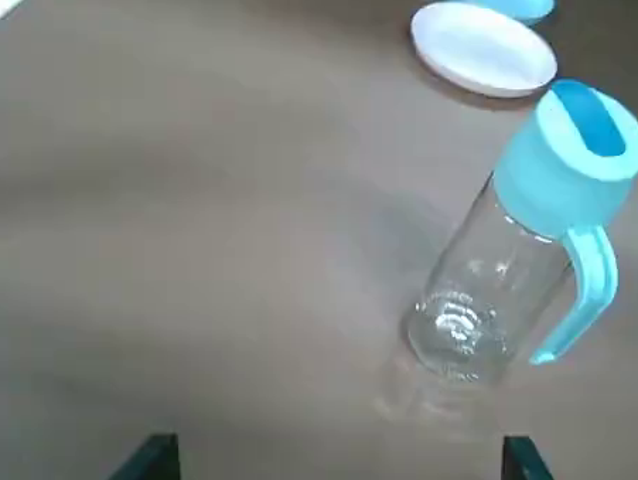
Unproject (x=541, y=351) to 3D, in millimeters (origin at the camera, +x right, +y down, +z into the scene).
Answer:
(134, 68, 319)

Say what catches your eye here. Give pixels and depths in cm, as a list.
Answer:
- jar [491,285]: 31.5 cm

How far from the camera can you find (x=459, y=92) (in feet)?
2.03

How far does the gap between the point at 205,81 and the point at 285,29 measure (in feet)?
0.46

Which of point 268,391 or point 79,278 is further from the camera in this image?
point 79,278

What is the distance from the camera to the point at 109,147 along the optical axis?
48.1cm

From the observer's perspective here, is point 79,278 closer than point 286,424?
No

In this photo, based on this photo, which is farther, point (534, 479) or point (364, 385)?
point (364, 385)

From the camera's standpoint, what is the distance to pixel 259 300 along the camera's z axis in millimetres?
403

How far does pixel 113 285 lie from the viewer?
395 mm

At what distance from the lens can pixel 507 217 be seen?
0.926 feet

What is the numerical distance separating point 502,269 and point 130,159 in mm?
323

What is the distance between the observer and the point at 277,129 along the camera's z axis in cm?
52.8

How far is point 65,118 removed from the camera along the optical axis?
49.5 centimetres

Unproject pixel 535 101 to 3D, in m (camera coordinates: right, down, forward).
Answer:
(0.257, -0.165, 0.636)

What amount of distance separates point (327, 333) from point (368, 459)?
0.09 m

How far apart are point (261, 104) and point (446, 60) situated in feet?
0.77

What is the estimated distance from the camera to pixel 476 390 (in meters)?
0.38
